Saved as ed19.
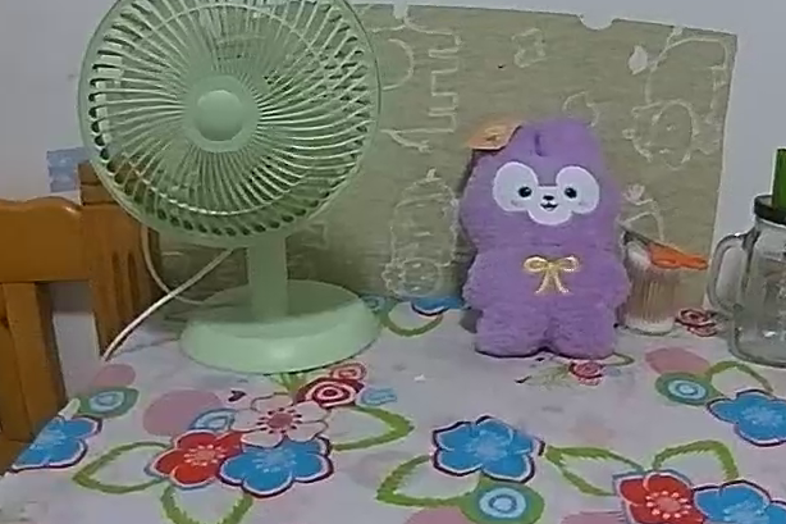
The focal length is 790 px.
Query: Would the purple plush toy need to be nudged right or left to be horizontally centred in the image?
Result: Left
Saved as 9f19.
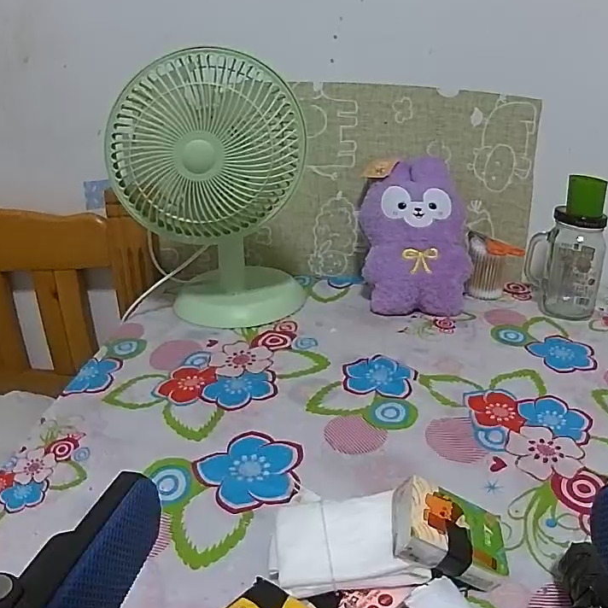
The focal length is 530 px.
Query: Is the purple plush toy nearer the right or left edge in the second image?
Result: Right
